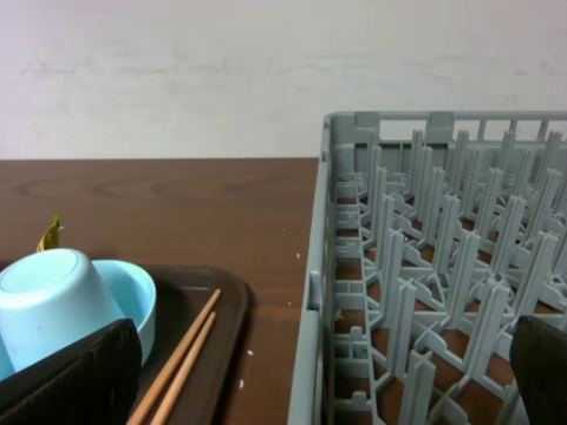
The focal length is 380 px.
Seen from the wrist camera, if the arm fetches the light-blue cup and brings it back to the gripper's starting point, is the trip back a move to the left?
no

To move the light-blue cup toward the middle of the image, do I slide it left or right?
right

